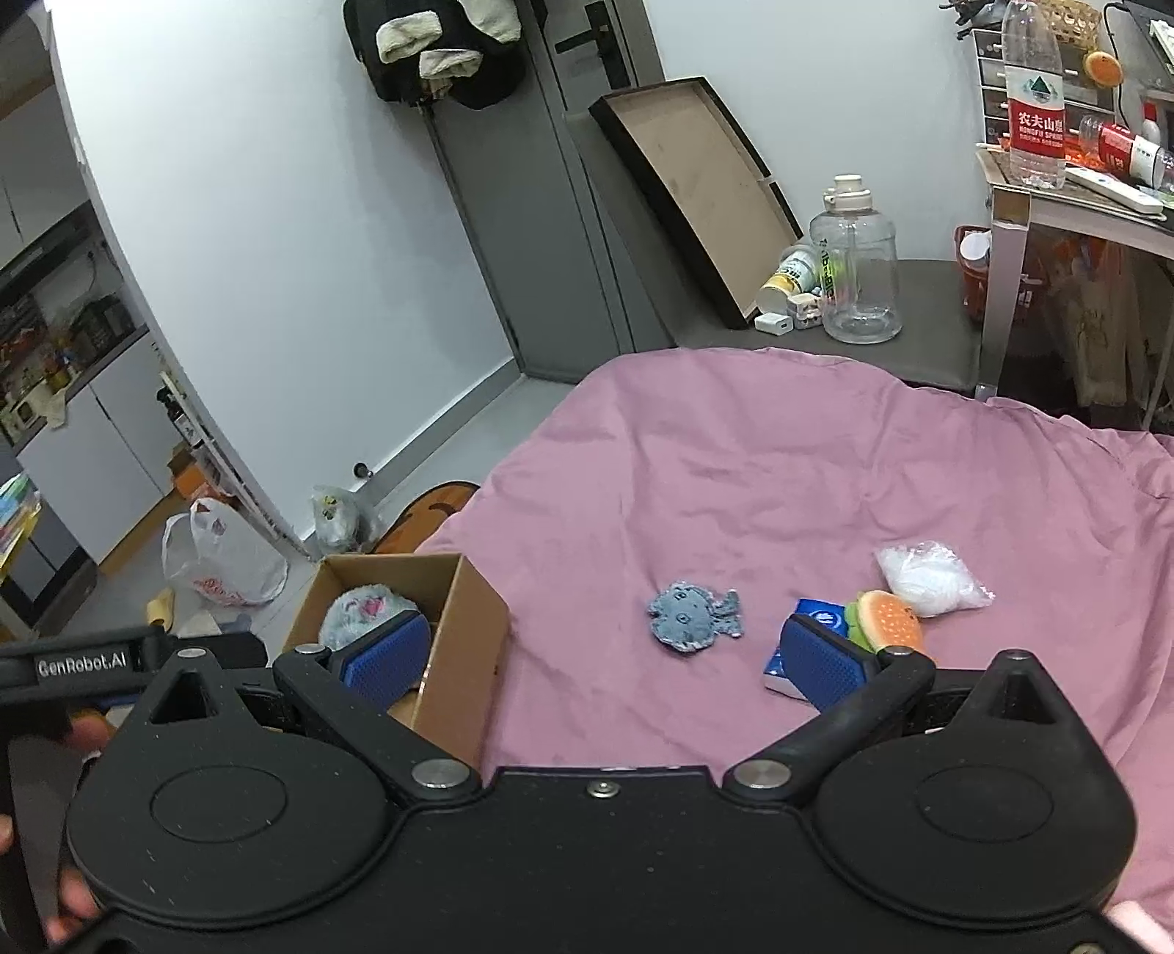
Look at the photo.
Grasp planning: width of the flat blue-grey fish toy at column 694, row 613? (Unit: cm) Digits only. 6.9
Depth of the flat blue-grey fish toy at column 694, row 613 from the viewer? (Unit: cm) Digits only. 39.4
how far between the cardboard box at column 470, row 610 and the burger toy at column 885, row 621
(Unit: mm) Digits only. 284
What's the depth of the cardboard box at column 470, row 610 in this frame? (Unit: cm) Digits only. 38.2
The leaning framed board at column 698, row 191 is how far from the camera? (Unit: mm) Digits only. 771
